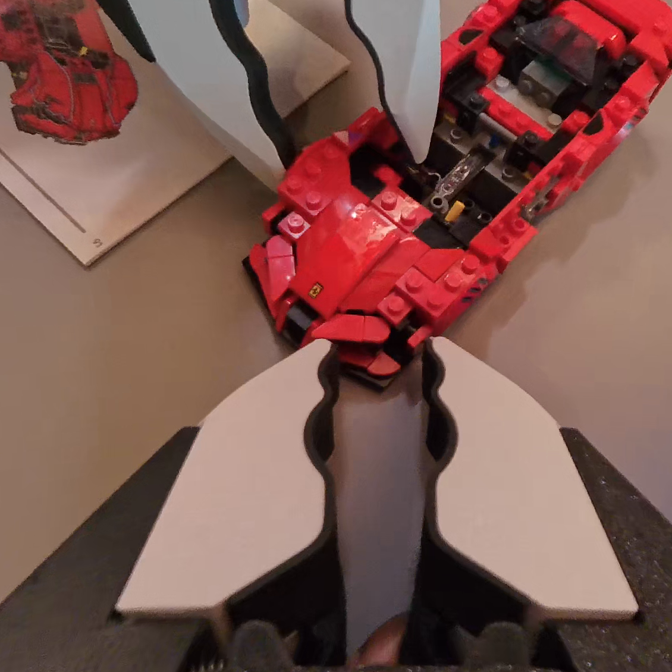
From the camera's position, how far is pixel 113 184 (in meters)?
0.183

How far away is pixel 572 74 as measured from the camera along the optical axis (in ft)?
0.520

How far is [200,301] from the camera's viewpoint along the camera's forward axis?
165 millimetres

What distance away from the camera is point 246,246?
0.173 m

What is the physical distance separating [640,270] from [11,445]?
8.33 inches

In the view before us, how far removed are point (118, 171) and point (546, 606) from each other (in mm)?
188

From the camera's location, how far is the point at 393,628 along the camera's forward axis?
0.409 ft

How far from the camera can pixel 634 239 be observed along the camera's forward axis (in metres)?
0.168

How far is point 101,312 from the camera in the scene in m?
0.165

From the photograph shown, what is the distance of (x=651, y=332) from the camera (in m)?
0.154

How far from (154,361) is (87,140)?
90 mm

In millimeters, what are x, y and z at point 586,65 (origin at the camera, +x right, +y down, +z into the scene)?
(83, -88, 157)

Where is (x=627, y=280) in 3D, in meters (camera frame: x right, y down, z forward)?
(0.104, -0.019, 0.162)

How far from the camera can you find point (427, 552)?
0.070 meters

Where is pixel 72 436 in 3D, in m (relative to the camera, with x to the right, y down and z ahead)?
(-0.077, 0.031, 0.150)

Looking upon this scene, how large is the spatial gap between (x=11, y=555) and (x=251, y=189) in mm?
135
